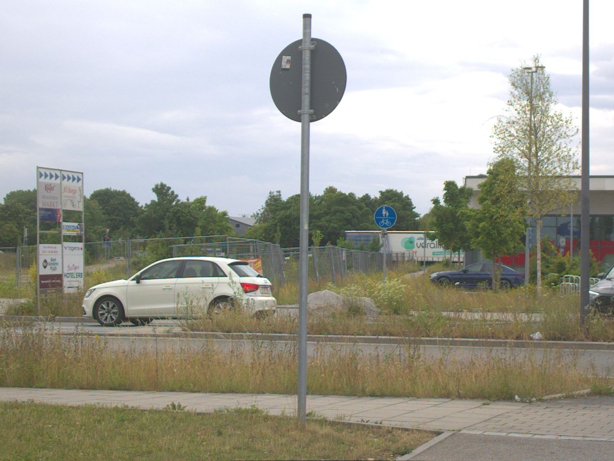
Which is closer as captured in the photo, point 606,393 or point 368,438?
point 368,438

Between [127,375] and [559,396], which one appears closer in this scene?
[559,396]

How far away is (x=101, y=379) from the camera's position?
13855 mm

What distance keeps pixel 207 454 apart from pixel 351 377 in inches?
186

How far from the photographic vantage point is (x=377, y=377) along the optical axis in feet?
42.9

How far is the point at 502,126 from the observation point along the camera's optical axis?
35904 mm

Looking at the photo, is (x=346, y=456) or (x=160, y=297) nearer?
(x=346, y=456)

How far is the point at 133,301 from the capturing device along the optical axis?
2629 centimetres

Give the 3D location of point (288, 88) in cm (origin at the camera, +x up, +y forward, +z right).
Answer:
(100, 934, -13)

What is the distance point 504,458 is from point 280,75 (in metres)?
3.07

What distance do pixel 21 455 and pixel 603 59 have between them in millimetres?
14769

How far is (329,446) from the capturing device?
29.1 ft

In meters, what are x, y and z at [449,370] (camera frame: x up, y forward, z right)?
(-1.35, 12.80, 1.39)

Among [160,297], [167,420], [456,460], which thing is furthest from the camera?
[160,297]

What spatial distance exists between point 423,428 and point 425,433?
465mm

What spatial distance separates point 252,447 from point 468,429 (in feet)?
6.76

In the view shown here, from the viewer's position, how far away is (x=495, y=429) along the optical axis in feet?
33.2

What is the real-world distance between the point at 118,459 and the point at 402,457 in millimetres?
1823

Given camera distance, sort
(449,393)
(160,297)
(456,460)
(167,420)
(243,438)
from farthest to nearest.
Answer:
(160,297), (449,393), (167,420), (243,438), (456,460)

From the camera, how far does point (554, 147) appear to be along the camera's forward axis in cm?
3524

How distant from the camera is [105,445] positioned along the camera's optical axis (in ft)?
28.8

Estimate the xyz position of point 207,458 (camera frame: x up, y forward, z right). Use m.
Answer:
(-1.43, 8.32, -0.63)

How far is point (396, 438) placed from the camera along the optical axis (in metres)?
9.39
